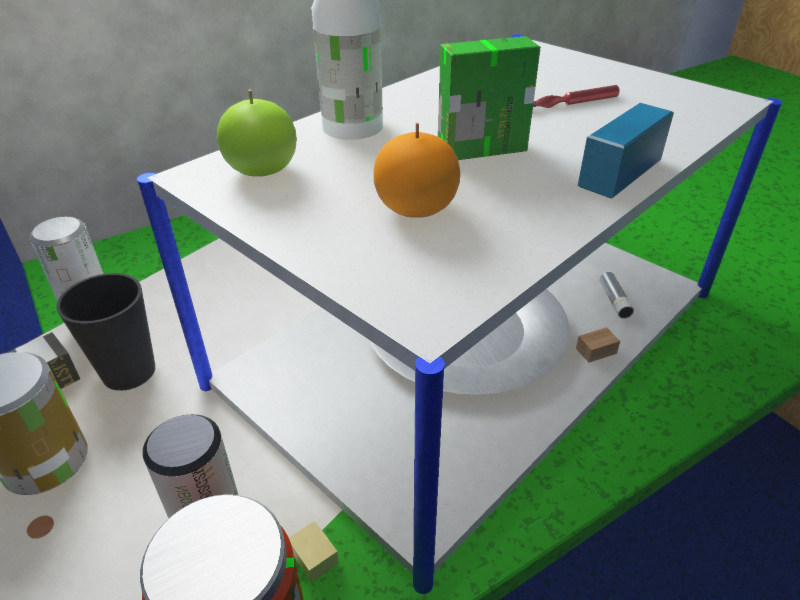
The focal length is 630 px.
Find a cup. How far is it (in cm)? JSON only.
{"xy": [112, 336], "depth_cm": 60.2}
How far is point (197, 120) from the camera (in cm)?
100.4
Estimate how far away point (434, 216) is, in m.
0.459
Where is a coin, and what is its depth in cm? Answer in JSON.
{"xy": [40, 527], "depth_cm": 53.3}
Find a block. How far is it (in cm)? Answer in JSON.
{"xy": [624, 149], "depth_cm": 45.0}
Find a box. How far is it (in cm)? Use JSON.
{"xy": [487, 95], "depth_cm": 49.8}
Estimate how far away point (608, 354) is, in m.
0.668
